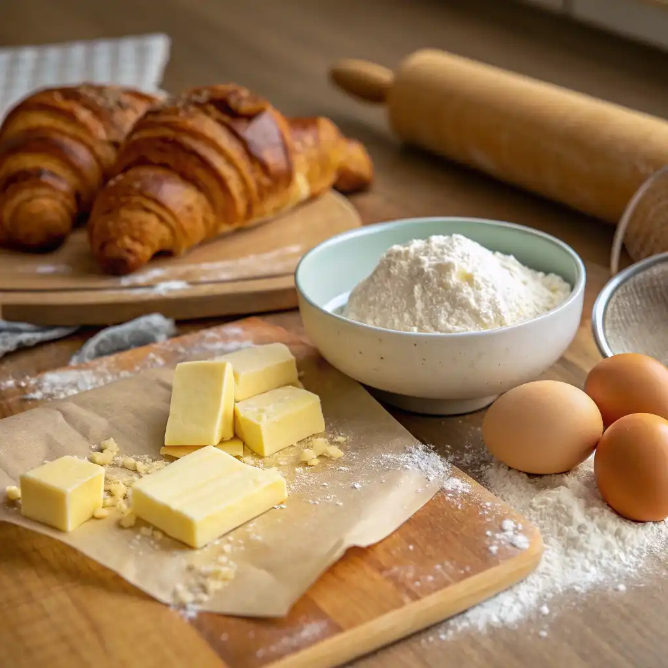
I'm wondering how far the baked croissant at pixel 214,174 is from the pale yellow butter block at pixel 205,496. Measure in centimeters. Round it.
about 28 cm

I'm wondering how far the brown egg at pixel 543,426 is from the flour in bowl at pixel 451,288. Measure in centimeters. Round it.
about 9 cm

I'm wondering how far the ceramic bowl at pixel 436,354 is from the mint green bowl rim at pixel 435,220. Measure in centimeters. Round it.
about 12 cm

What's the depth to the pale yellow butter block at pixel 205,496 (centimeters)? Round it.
about 61 cm

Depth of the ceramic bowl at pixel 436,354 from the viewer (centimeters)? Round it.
about 66 cm

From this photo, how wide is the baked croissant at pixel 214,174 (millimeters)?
about 85 mm

